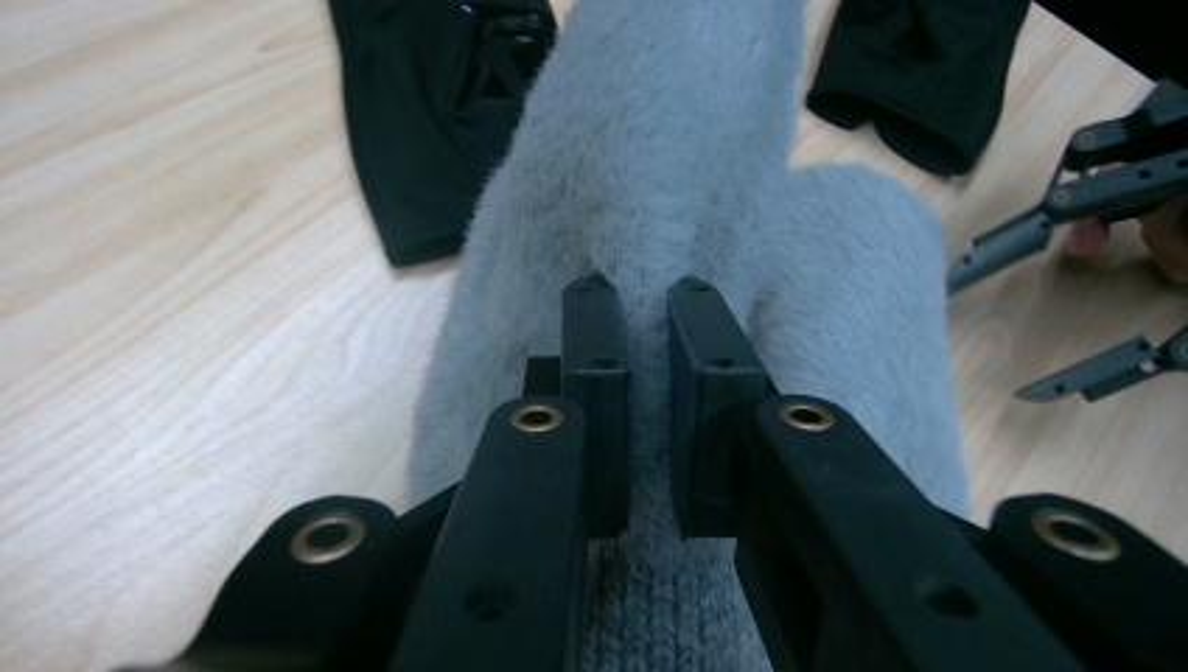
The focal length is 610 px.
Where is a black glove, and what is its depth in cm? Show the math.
Pixel: (914, 65)
Edge pixels: (830, 36), (1000, 93)
Span in pixels = sqrt((1000 - 830)^2 + (93 - 36)^2) = 179 px
Physical span: about 9.0 cm
Distance from the camera = focal length * physical span / span in pixels = 610 * 9.0 / 179 = 30.7 cm
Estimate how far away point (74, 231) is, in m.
0.211
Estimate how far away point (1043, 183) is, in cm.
30.2
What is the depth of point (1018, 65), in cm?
34.1
